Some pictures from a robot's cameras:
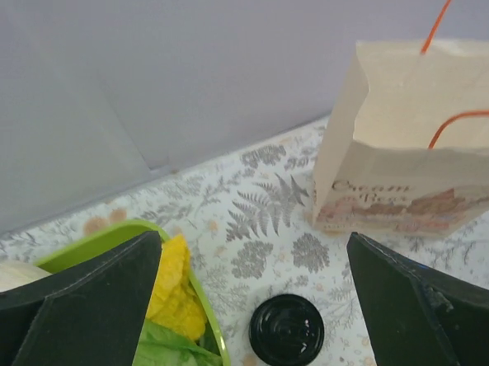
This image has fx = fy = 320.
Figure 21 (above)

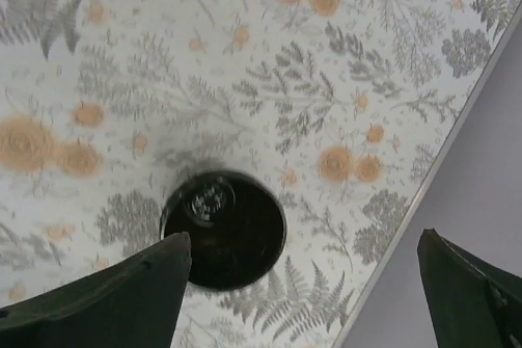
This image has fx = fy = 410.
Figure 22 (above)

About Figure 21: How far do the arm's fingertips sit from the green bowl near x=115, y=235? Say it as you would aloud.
Thirty-six centimetres
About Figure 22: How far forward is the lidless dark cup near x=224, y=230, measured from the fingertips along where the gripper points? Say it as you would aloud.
Ten centimetres
